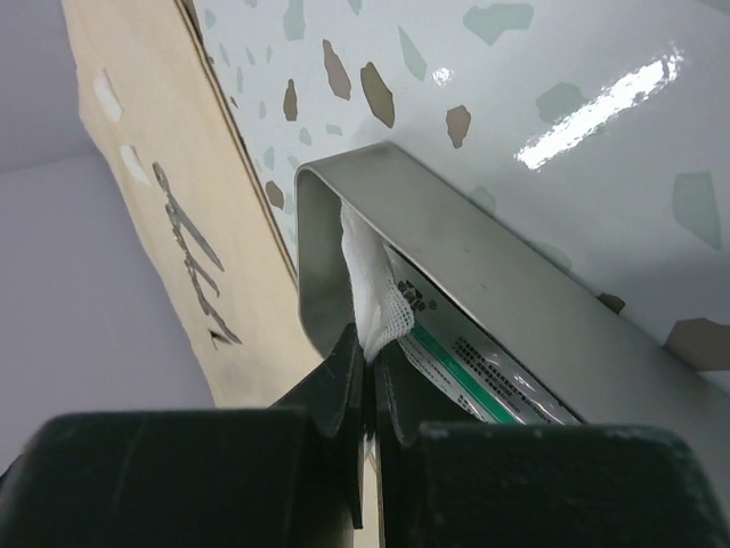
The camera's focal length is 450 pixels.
Prompt: Q: distance between point x=529, y=303 and point x=233, y=117?
[A] 11.7 cm
[B] 20.3 cm
[C] 35.1 cm
[D] 6.8 cm
Response: B

Prompt: Let me know the depth of point x=529, y=303.
[A] 15.3 cm
[B] 23.5 cm
[C] 9.9 cm
[D] 36.3 cm
Response: C

Prompt: Give me the difference in range between point x=53, y=30 and point x=708, y=259, the first being farther.
[A] 109.2 cm
[B] 50.1 cm
[C] 23.0 cm
[D] 10.5 cm
Response: B

Prompt: How much further from the lens than point x=233, y=117 is point x=144, y=51?
[A] 1.9 cm
[B] 0.9 cm
[C] 3.7 cm
[D] 7.3 cm
Response: D

Prompt: Which has the lower depth value, point x=86, y=477 or point x=283, y=190?
[A] point x=283, y=190
[B] point x=86, y=477
Response: B

